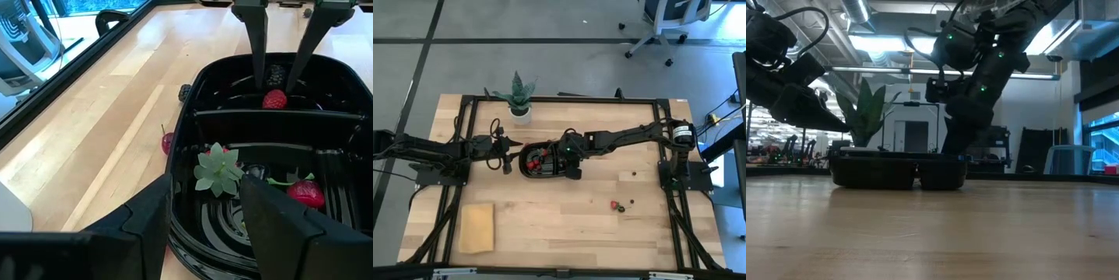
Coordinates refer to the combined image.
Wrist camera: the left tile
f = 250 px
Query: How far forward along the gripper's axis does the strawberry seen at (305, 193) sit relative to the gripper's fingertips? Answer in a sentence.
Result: The gripper's remaining advance to be level with the strawberry seen at (305, 193) is 6.2 cm.
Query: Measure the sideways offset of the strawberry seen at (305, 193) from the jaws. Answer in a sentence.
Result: The left/right gap between the gripper fingers and the strawberry seen at (305, 193) measures 7.7 cm to the right.
